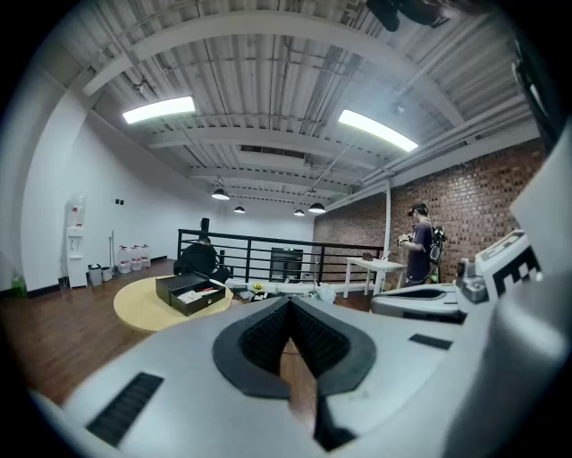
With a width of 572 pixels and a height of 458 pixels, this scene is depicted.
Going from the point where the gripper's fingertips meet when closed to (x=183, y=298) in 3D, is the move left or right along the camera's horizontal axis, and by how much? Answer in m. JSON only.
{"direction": "left", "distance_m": 0.436}

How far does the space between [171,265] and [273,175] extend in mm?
3804

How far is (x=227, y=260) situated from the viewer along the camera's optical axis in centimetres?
526.3

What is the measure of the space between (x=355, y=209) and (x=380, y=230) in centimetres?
122.7

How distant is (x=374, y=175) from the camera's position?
276.0 centimetres

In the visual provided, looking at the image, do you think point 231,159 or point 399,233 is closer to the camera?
point 399,233

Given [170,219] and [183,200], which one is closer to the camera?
[170,219]

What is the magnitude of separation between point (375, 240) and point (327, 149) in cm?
246.1

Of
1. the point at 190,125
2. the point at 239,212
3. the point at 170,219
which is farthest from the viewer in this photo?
the point at 239,212

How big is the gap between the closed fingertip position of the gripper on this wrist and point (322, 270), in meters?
2.611

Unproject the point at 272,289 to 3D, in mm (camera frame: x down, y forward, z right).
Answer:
(1038, 2241, -280)

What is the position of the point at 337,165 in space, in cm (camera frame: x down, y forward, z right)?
(-160.8, 303.9, 121.3)

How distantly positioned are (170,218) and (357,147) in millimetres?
5011

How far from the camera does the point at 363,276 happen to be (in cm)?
318.6

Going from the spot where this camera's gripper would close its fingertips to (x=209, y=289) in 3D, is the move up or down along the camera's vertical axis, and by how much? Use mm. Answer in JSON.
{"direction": "down", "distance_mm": 253}

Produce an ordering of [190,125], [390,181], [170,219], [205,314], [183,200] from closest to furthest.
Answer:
1. [205,314]
2. [190,125]
3. [390,181]
4. [170,219]
5. [183,200]

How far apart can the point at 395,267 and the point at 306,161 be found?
111.26 inches

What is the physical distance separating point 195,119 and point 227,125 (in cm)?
62.4

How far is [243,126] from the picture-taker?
2.062 meters

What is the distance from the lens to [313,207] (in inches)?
150.48

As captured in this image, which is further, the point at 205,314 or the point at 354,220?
the point at 354,220

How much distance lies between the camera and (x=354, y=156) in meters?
2.352

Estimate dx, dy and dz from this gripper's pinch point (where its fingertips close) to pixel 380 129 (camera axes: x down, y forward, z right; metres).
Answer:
(-1.234, 1.066, 1.067)

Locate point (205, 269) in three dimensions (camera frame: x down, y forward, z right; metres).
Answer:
(0.471, 1.425, -0.987)

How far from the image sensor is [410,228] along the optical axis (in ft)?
6.892

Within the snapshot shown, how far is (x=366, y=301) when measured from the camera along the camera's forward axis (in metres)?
2.044

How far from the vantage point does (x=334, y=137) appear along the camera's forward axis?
218.2cm
